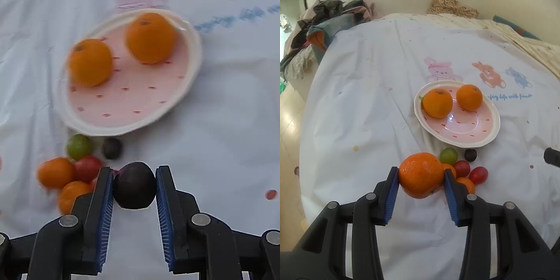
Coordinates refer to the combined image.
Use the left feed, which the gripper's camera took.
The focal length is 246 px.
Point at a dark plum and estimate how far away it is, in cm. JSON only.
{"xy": [135, 184], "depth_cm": 11.3}
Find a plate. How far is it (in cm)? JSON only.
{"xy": [131, 93], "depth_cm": 30.3}
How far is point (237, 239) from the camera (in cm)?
6.9
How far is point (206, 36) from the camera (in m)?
0.28
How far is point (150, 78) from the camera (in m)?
0.30
